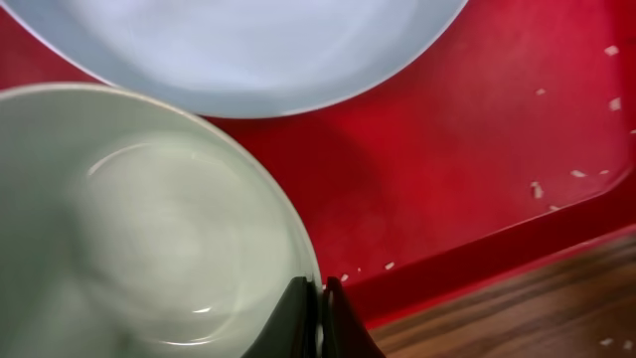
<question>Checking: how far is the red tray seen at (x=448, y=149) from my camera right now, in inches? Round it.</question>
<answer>About 6 in from the camera.</answer>
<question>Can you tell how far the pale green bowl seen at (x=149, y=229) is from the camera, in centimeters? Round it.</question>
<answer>It's roughly 12 cm from the lens.</answer>
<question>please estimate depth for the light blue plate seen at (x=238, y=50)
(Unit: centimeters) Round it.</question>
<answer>Roughly 12 cm from the viewpoint.</answer>
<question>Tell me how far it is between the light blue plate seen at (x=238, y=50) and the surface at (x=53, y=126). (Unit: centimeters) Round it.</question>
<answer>About 7 cm, straight-line.</answer>
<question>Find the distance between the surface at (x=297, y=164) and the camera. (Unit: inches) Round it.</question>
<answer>5 in from the camera.</answer>
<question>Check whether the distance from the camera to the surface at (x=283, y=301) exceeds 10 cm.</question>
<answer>No.</answer>
